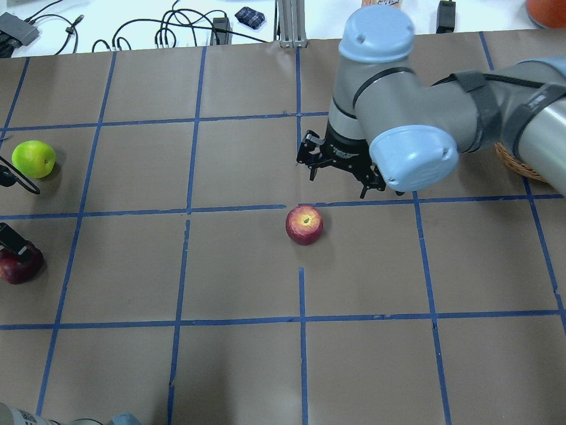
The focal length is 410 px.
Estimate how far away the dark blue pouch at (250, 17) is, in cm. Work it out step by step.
Endpoints: (238, 10), (263, 24)
Physical span ≈ 8.8 cm
Span in the image = √((263 - 238)² + (24 - 10)²) = 29 px
Distance from the camera = focal length · physical span / span in the image = 410 · 8.8 / 29 = 124.4 cm
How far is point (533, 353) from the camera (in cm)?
74.1
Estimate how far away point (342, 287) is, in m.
0.805
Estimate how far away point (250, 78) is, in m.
1.038
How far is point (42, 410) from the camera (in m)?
0.743
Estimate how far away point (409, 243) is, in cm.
83.6
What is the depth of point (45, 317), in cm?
81.3
